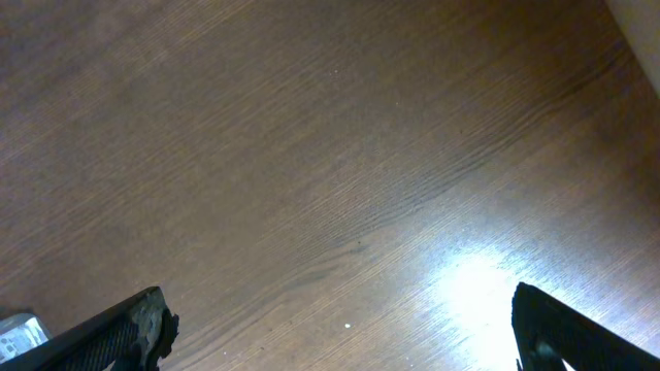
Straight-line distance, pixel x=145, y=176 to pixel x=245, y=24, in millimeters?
about 185 millimeters
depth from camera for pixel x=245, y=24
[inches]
about 13.4 inches
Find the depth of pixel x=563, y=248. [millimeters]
about 370 millimeters
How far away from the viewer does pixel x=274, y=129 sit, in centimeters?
about 34.4 centimeters
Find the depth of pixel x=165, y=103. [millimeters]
about 335 millimeters
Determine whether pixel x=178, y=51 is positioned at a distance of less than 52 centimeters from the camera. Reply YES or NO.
YES
